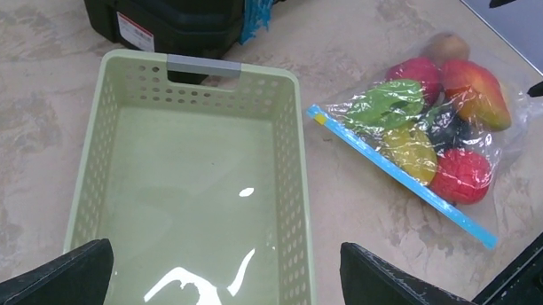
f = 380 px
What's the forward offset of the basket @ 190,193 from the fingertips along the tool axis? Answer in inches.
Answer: 8.0
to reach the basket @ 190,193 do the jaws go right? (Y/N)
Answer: N
